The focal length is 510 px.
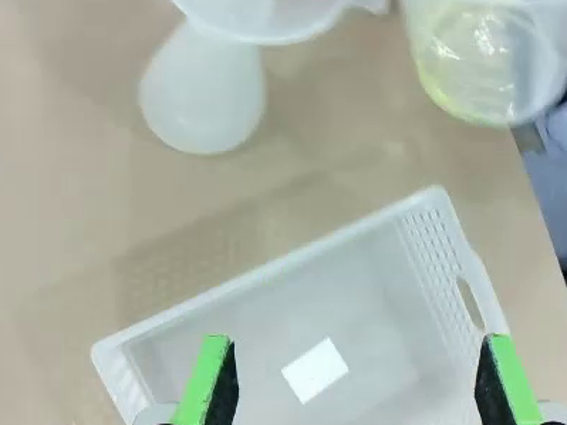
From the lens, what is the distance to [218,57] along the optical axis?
0.367 meters

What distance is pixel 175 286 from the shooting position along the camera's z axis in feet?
1.327

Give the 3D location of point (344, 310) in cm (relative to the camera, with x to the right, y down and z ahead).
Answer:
(5.2, 8.4, 43.5)

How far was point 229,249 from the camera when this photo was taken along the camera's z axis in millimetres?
419

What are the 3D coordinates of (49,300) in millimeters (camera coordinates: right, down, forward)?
(-188, 68, 378)

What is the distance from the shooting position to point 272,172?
17.19 inches

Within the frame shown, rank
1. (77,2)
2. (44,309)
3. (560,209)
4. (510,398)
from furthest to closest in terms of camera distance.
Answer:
(560,209), (77,2), (44,309), (510,398)

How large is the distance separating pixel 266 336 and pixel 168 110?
0.656ft

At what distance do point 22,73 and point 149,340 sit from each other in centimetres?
25.1

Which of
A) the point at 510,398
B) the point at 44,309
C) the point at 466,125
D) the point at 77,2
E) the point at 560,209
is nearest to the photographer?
the point at 510,398

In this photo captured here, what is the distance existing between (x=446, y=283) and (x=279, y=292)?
0.161m

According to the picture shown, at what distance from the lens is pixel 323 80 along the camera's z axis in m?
0.461

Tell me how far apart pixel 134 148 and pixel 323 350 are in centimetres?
23.1

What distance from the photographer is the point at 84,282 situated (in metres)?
0.388

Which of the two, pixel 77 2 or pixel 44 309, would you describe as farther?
pixel 77 2

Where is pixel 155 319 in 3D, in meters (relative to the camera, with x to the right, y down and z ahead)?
(-0.087, 0.071, 0.335)

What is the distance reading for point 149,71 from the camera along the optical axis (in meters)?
0.414

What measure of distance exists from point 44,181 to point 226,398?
325mm

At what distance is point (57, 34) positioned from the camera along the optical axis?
408mm

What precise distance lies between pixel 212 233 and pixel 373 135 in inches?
6.77

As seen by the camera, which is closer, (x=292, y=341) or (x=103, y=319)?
(x=103, y=319)

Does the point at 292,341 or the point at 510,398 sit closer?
the point at 510,398

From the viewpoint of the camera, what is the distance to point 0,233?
376 millimetres
